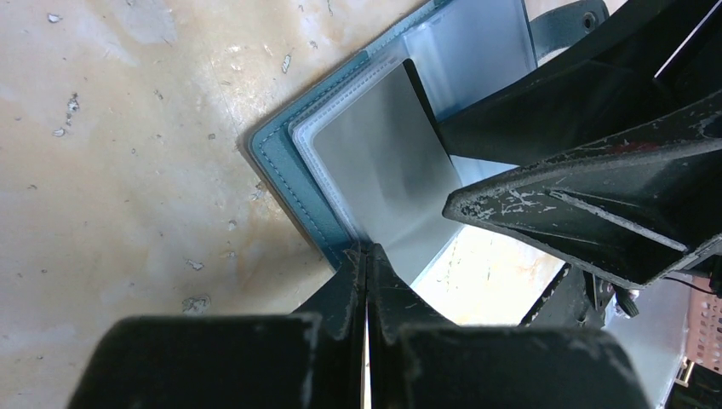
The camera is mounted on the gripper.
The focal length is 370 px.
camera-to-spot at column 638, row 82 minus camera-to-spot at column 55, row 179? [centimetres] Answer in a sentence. The depth offset of the spot at column 638, row 82 relative to the spot at column 55, row 179 is 5.1 cm.
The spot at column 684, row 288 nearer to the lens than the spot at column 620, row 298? No
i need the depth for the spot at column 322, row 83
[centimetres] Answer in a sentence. The range from the camera to the spot at column 322, row 83 is 13.0 cm.
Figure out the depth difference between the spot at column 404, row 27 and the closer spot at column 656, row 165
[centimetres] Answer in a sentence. The depth offset of the spot at column 404, row 27 relative to the spot at column 656, row 165 is 3.8 cm.
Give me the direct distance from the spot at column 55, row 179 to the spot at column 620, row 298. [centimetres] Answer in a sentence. The vector from the spot at column 55, row 179 to the spot at column 620, row 298 has a length of 42.2 cm.
